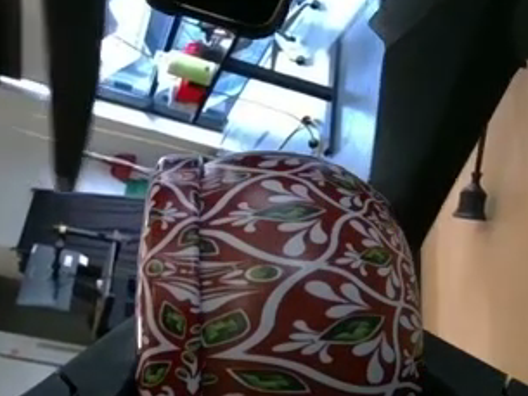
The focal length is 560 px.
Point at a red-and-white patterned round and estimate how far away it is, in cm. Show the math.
Pixel: (281, 329)
Endpoints: (139, 340), (422, 345)
Size in the image = √((422 - 139)² + (345 - 340)²) = 283 px
True size ≈ 3.8 cm
Depth = focal length × true size / size in the image = 560 × 3.8 / 283 = 7.5 cm
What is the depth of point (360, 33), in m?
3.11
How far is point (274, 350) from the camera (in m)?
0.07
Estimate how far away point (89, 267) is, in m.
3.77
